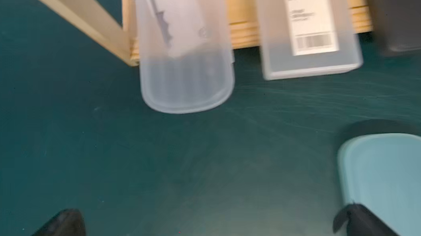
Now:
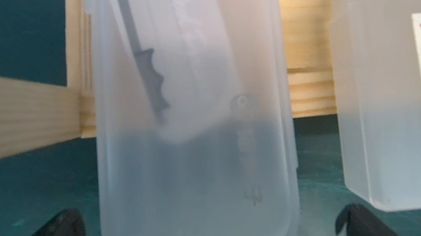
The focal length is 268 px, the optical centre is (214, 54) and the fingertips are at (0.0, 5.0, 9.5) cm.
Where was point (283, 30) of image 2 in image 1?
[229, 2]
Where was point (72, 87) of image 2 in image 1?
[126, 32]
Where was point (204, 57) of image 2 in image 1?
[187, 13]
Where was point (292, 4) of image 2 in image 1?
out of view
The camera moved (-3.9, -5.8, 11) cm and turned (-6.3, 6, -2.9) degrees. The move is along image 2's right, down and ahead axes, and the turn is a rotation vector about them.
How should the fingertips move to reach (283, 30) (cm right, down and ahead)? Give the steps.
Match in image 1: (229, 2)
Lens distortion: small
Without the rotation = (229, 2) rotated by (6.3, -6, 2.9) degrees = (204, -29)
Disparity in x = 204 - 283 = -79 px
Pixels from centre = 204 - 214 = -10 px
Depth = (focal length · move right - pixels from centre · move ahead) / disparity = (268 · (-3.9) - (-10) · 11) / (-79) = (-1045.2 - (-110)) / (-79) = -935.2 / (-79) = 11.8 cm
Right of the camera = (x - centre x) · depth / focal length = (283 - 214) · 11.8 / 268 = 3.0 cm
Down from the camera = (y - centre y) · depth / focal length = (30 - 54) · 11.8 / 268 = -1.1 cm
From the fingertips = (right, down, depth) - fingertips = (3.0, -1.1, 11.8) - (0.0, 5.0, 9.5) = (3.0, -6.1, 2.3) cm
Would the fingertips close on that exact spot? no
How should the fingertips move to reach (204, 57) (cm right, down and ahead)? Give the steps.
Match in image 1: (187, 13)
Lens distortion: small, but non-square pixels can throw off triangulation
Estimated depth ≈ 10.5 cm
Right of the camera = (x - centre x) · depth / focal length = (204 - 214) · 10.5 / 268 = -0.4 cm
Down from the camera = (y - centre y) · depth / focal length = (57 - 54) · 10.5 / 268 = 0.1 cm
From the fingertips = (right, down, depth) - fingertips = (-0.4, 0.1, 10.5) - (0.0, 5.0, 9.5) = (-0.4, -4.9, 1.0) cm
Would the fingertips close on that exact spot? no
